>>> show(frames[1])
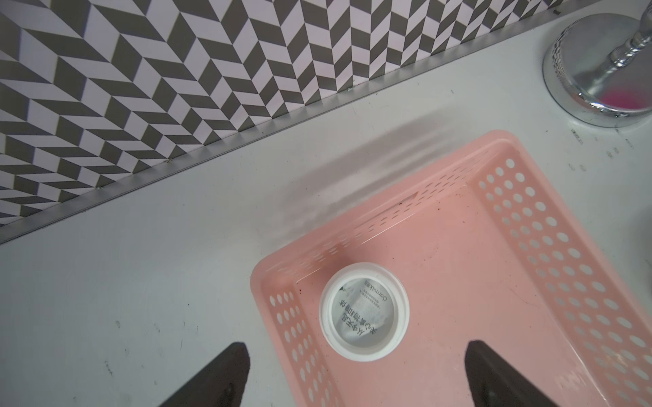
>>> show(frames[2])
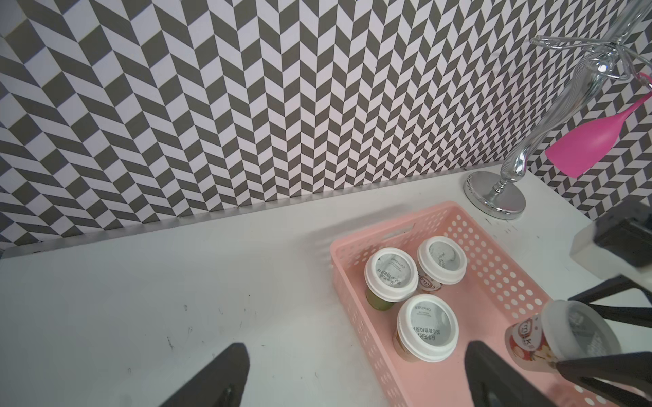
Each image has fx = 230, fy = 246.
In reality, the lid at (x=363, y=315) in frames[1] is 7.0 cm wide.
